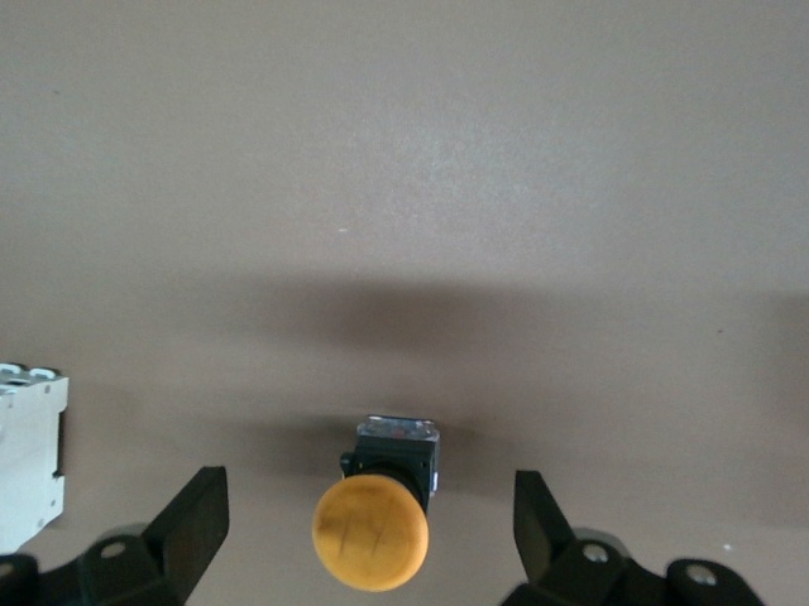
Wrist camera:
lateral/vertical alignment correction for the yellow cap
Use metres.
0.001 to the left and 0.011 down
